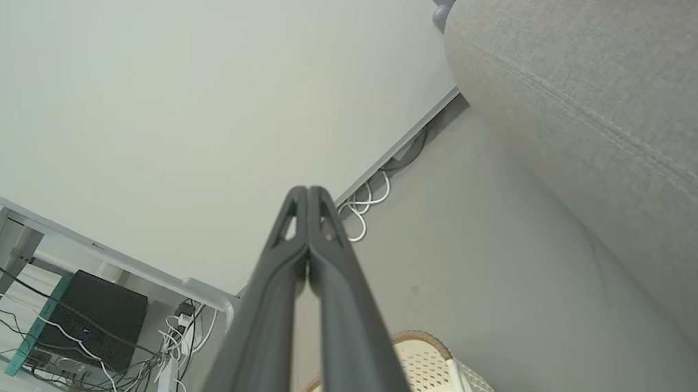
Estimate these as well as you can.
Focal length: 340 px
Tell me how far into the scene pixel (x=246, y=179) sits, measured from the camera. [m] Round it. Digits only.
0.80
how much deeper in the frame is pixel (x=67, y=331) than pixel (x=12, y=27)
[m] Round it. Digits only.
1.03
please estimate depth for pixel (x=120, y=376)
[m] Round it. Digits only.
1.64
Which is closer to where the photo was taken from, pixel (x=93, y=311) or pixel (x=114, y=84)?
pixel (x=114, y=84)
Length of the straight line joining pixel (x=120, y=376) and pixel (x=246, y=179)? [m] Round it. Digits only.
1.61
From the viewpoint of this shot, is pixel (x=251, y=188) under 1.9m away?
yes
